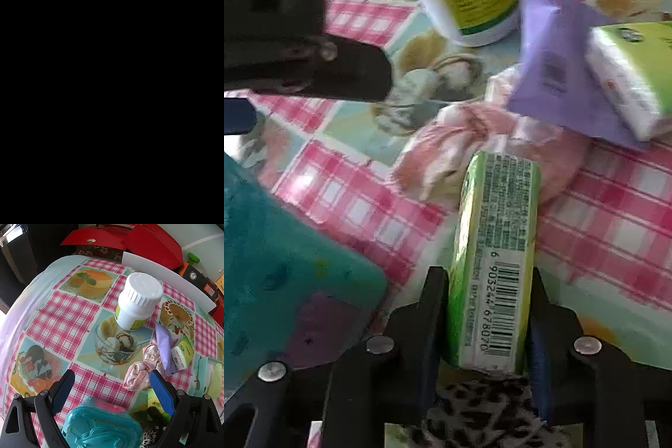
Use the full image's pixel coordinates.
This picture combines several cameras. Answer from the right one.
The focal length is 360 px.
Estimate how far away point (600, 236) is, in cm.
13.3
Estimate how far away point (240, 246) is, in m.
0.081
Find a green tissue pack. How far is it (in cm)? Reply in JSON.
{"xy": [493, 256], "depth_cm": 9.4}
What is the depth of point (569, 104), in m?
0.129
